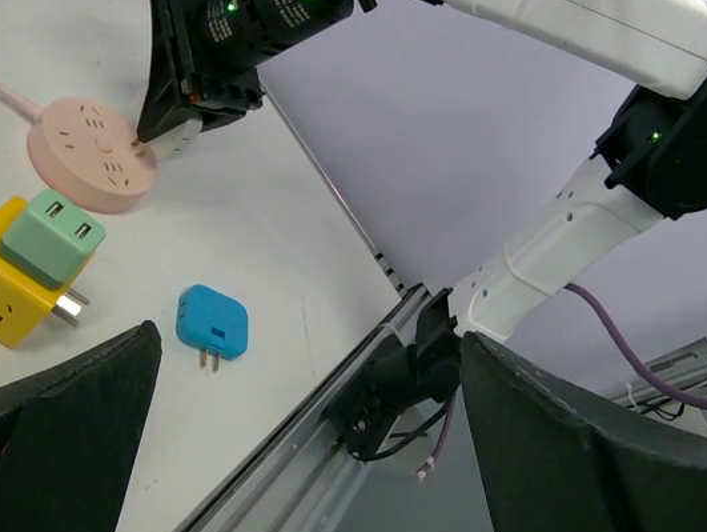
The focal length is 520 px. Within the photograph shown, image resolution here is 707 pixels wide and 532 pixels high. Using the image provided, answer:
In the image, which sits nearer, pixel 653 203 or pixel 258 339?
pixel 653 203

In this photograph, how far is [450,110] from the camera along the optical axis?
0.759m

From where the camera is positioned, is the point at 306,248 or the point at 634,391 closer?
the point at 306,248

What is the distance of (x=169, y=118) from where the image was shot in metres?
0.404

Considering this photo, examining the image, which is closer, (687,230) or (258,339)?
(258,339)

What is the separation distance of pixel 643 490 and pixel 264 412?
42.4 centimetres

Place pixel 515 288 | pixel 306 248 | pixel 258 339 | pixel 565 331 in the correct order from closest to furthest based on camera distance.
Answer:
pixel 515 288
pixel 258 339
pixel 306 248
pixel 565 331

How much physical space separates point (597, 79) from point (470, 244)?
0.275 meters

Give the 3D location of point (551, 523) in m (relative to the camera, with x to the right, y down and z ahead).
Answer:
(0.034, 0.044, 0.089)

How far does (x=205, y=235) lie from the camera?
0.518 m

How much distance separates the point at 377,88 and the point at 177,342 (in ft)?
1.727

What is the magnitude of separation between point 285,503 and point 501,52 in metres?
0.616

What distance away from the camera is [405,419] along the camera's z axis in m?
0.619

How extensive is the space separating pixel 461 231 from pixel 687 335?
0.339 meters

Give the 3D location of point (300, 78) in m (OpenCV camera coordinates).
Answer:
(-0.086, -0.300, 0.837)

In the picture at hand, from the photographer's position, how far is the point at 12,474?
0.255 feet

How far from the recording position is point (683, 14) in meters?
0.321

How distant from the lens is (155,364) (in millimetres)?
143

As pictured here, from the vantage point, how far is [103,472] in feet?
0.360

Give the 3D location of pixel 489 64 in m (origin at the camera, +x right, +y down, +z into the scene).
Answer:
(0.185, -0.274, 0.722)

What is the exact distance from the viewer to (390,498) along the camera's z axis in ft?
1.742

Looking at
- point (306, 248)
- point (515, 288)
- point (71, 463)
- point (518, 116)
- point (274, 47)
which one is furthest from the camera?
point (518, 116)

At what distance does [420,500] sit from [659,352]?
1.398ft
